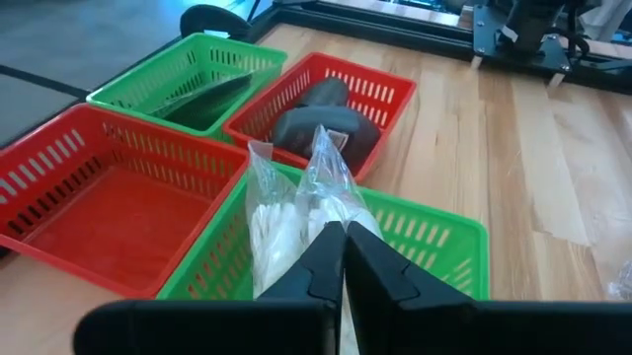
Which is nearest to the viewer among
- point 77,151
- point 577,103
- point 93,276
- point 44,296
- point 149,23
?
point 93,276

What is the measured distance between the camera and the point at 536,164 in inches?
12.59

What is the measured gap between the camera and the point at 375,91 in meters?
0.319

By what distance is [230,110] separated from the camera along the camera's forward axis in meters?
0.249

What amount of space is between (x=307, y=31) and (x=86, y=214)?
1.319 ft

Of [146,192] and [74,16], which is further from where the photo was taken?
[74,16]

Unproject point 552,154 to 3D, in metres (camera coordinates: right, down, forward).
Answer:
(0.245, -0.027, 0.331)

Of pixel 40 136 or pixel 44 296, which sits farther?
pixel 40 136

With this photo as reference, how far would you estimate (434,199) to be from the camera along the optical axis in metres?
0.278

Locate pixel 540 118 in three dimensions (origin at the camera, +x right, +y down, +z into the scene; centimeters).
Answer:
(26.4, -7.3, 37.6)

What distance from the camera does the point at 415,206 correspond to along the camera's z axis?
19.6 centimetres

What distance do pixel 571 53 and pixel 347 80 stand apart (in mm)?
352

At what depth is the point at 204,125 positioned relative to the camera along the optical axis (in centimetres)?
28.2

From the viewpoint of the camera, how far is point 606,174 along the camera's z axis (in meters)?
0.315

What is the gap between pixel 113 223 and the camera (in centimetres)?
23.8

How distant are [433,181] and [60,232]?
301mm

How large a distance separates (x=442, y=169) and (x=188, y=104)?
23.9 cm
